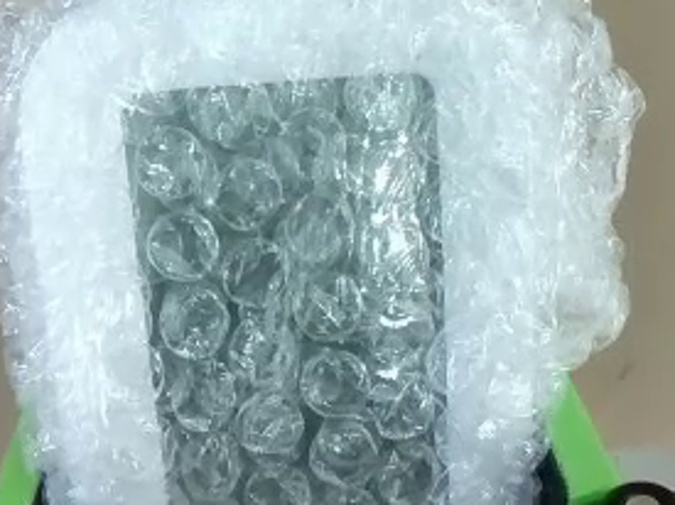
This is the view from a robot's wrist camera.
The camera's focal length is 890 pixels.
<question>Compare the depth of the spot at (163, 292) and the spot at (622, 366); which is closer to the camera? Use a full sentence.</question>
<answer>Of the spot at (163, 292) and the spot at (622, 366), the lower depth value goes to the spot at (163, 292).</answer>
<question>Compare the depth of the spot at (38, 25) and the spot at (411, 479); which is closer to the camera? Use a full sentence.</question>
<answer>Of the spot at (38, 25) and the spot at (411, 479), the lower depth value goes to the spot at (38, 25).</answer>
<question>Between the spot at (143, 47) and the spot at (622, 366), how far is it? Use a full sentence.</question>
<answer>The real-world distance between the spot at (622, 366) and the spot at (143, 47) is approximately 13.2cm.</answer>
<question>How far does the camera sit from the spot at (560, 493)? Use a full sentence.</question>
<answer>The distance from the camera to the spot at (560, 493) is 11.4cm.</answer>
